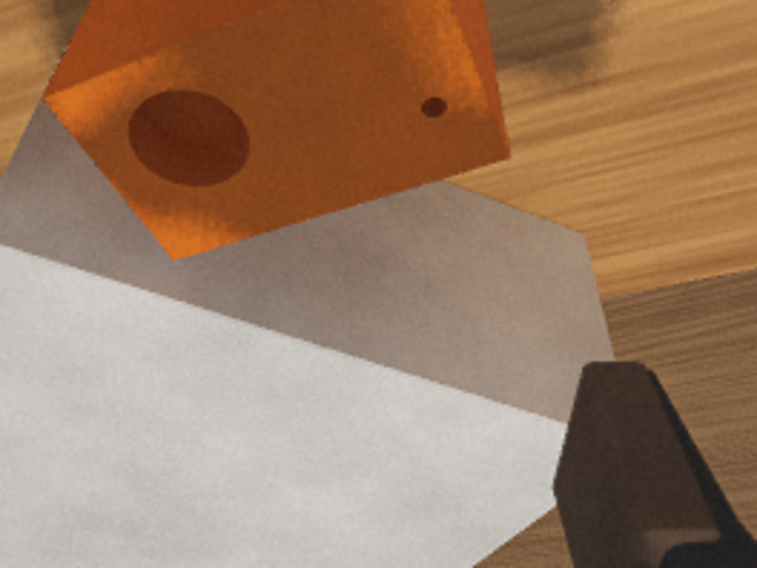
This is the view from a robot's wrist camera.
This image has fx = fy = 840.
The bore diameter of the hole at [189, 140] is 2.5 centimeters.
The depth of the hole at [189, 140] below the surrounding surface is 1.5 centimeters.
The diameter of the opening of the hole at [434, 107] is 0.5 centimeters.
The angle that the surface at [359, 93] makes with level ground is 0 degrees.
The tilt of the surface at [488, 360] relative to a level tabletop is 90 degrees.
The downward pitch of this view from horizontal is 42 degrees.
